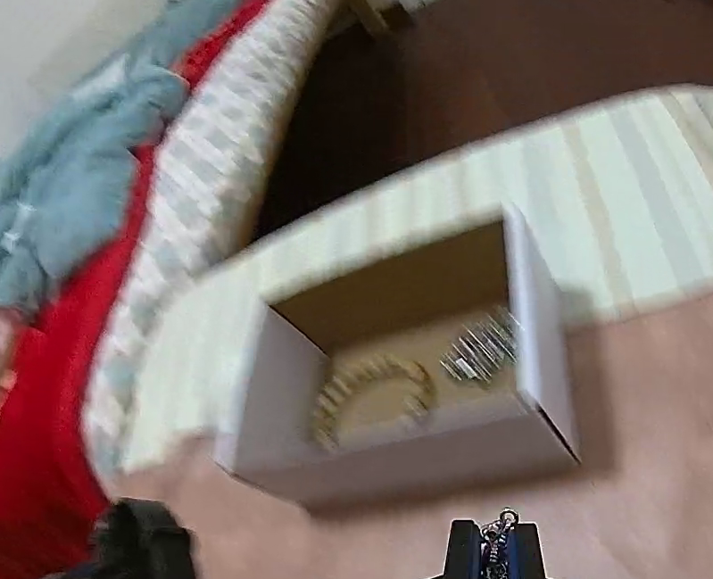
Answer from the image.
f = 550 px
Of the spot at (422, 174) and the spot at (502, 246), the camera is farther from the spot at (422, 174).
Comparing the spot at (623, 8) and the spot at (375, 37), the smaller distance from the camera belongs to the spot at (623, 8).
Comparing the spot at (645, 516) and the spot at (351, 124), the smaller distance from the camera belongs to the spot at (645, 516).
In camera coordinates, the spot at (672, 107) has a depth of 367 mm.
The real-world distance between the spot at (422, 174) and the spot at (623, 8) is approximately 1383 mm.
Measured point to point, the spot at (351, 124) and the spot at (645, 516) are 1668 mm apart.
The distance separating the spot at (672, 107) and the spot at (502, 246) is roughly 212 mm.
